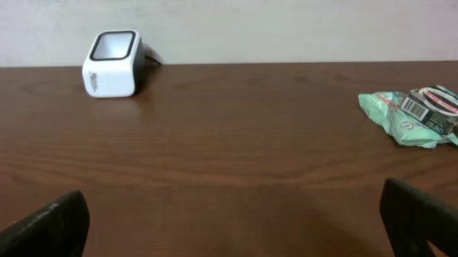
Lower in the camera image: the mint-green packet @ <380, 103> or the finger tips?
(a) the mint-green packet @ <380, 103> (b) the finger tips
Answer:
(b) the finger tips
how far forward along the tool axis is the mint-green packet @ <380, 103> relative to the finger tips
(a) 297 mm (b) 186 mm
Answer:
(a) 297 mm
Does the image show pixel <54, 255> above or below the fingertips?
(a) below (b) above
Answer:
(a) below
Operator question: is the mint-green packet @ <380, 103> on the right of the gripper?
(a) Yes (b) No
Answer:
(a) Yes
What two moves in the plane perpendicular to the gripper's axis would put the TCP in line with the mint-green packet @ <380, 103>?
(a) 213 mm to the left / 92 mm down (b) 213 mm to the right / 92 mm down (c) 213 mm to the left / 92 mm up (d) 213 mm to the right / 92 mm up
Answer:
(b) 213 mm to the right / 92 mm down
